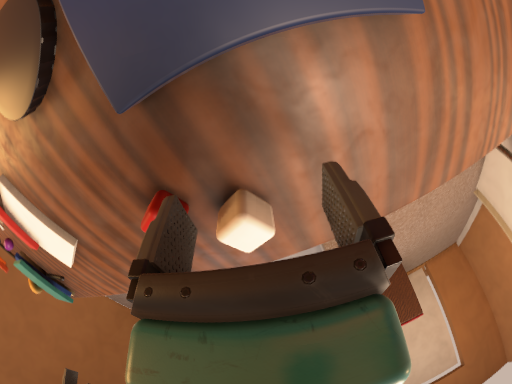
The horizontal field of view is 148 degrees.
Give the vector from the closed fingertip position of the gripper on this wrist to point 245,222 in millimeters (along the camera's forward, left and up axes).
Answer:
(34, 6, -20)

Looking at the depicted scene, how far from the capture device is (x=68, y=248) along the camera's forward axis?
24.1 cm

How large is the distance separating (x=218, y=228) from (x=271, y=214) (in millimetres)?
54

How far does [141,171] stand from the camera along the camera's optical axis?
0.580ft

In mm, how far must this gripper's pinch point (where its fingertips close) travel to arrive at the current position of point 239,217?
39

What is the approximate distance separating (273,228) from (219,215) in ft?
0.18

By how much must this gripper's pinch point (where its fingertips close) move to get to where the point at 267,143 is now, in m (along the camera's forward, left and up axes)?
(0.037, -0.013, 0.048)

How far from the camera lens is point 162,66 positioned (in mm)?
92

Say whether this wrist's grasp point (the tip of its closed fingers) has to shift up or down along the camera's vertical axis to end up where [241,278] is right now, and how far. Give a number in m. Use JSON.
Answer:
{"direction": "down", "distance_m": 0.023}

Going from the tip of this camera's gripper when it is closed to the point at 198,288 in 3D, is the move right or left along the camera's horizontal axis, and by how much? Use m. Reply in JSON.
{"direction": "left", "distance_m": 0.018}

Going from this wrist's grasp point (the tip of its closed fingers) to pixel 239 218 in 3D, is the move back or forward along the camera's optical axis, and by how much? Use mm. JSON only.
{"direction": "forward", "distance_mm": 34}

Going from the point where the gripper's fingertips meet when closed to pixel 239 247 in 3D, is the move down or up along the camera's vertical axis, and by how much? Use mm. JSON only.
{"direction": "down", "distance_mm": 48}

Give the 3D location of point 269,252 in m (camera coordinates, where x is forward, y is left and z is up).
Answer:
(0.275, -0.019, -0.087)

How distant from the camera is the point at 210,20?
7.8 centimetres

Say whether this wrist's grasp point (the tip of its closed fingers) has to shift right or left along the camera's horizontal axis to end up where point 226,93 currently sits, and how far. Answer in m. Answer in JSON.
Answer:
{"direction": "left", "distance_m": 0.020}

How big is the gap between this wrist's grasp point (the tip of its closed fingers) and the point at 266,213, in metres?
0.06

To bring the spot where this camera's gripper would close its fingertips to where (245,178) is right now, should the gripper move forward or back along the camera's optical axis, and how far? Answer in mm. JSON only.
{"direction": "forward", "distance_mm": 60}

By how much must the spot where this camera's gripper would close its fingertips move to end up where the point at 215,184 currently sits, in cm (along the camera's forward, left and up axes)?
(6.2, 3.8, 1.3)

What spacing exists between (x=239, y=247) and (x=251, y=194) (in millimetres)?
53

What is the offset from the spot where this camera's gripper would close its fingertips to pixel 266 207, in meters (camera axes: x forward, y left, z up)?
(0.065, -0.013, -0.010)
